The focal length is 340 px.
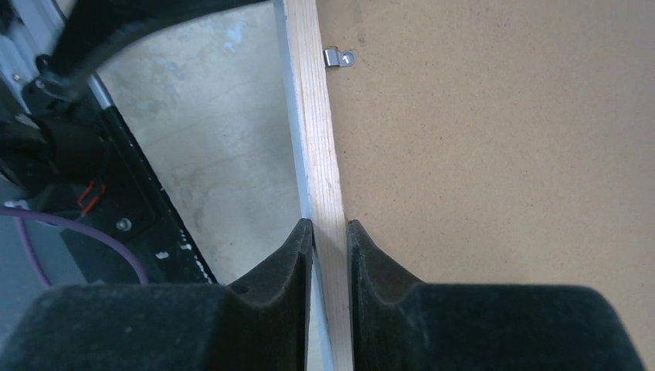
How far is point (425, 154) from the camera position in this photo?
168 mm

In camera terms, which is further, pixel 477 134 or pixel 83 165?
pixel 83 165

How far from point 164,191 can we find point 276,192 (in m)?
0.122

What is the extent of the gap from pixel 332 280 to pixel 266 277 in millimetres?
68

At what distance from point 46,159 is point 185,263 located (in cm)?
15.0

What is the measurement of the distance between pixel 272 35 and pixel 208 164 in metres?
0.140

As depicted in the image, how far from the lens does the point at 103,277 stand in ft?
1.169

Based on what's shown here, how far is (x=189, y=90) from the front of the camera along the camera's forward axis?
1.102ft

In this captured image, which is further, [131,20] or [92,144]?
[92,144]

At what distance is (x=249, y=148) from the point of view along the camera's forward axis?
12.94 inches

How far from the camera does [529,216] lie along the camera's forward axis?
0.593 ft

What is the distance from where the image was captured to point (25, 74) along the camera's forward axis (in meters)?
0.364

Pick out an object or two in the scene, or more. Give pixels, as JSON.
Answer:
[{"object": "small metal clip", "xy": [337, 56]}]

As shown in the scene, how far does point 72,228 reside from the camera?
0.326 meters

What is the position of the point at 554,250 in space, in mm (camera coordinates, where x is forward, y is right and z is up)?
(189, 126, -34)

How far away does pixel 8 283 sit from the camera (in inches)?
14.99

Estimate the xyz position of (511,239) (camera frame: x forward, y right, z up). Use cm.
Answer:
(18.3, 9.8, -2.6)
